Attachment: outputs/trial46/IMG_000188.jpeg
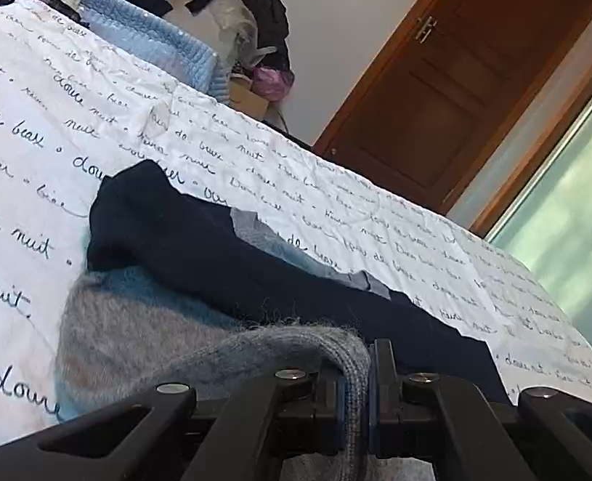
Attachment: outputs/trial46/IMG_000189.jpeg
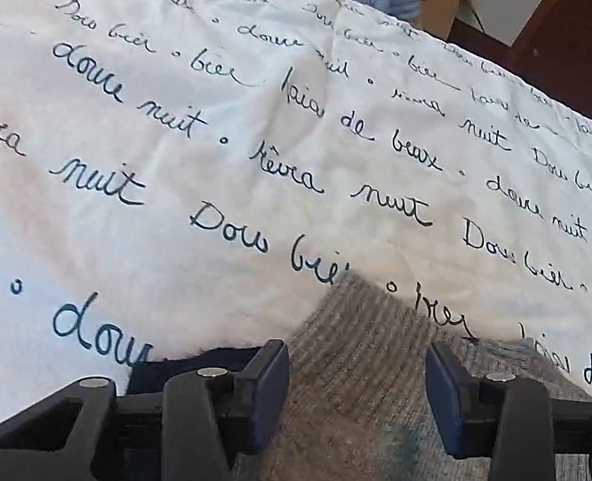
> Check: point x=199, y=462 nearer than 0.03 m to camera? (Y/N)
N.
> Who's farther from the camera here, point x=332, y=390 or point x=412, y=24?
point x=412, y=24
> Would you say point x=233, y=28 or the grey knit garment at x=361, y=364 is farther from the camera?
point x=233, y=28
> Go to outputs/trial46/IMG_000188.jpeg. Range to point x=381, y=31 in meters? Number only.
2.60
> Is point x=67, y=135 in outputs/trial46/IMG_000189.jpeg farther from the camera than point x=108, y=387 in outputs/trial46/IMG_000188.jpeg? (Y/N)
N.
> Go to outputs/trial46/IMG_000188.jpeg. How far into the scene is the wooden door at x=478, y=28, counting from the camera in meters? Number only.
2.60
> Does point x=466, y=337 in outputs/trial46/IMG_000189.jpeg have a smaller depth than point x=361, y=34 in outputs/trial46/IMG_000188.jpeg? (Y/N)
Y.
